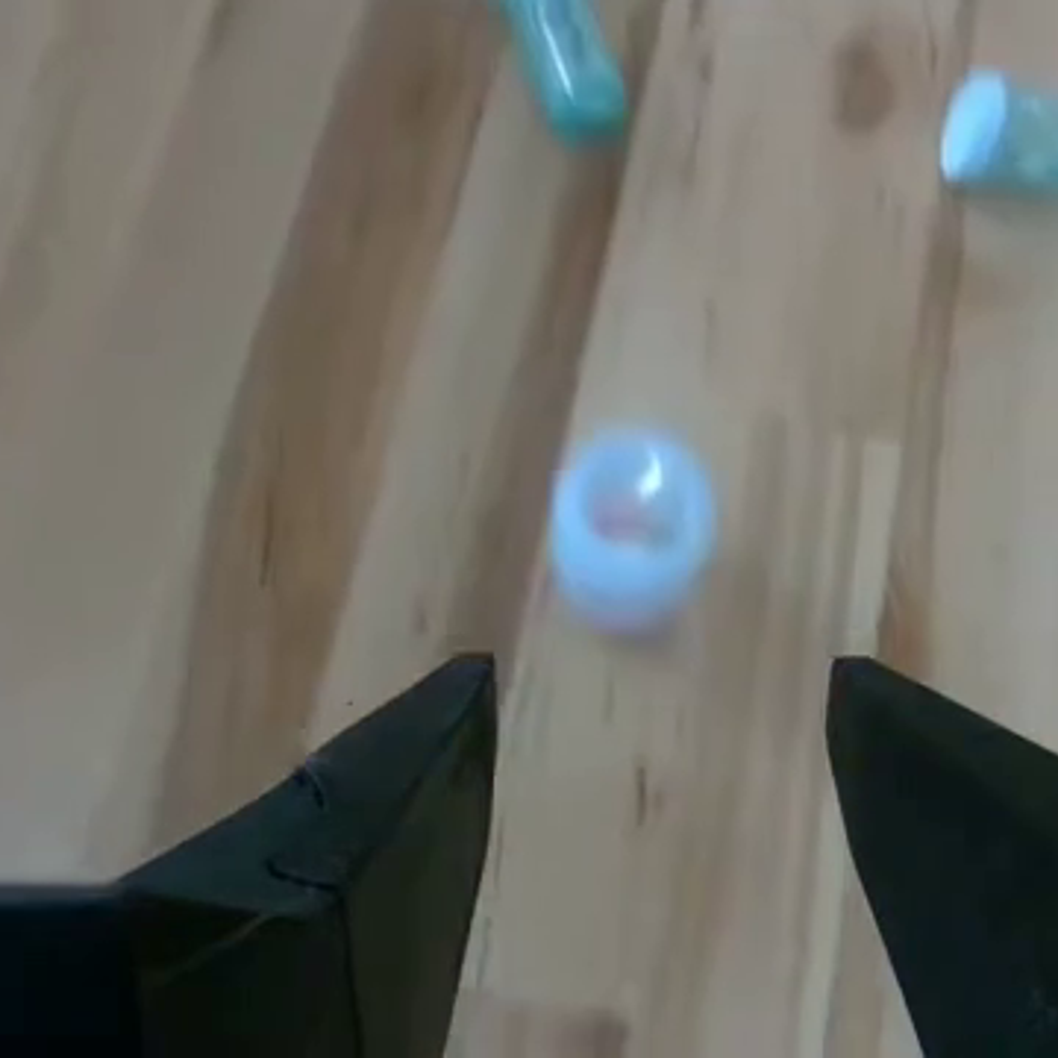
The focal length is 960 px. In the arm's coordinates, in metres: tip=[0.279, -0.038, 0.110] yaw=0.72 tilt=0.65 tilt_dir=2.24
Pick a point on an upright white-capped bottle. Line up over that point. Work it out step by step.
Upright white-capped bottle: pixel (627, 530)
Going straight down, the gripper lands at: (620, 769)
Gap right in the image ≈ -0.002 m
Gap up in the image ≈ 0.042 m
Image right, in the arm's axes = (cos(yaw), sin(yaw)) = (cos(0.72), sin(0.72)) = (0.752, 0.659)
Image up, in the arm's axes = (-sin(yaw), cos(yaw)) = (-0.659, 0.752)
Move = gap right × image right + gap up × image up = -0.002 × (0.752, 0.659) + 0.042 × (-0.659, 0.752) = (-0.029, 0.030) m
New position = tip + move = (0.279, -0.038) + (-0.029, 0.030) = (0.250, -0.008) m
Length of the move = √((-0.029)² + 0.030²) = 0.042 m
Lined up to begin with (within 0.02 m)? 0.042 ≥ 0.02, so no
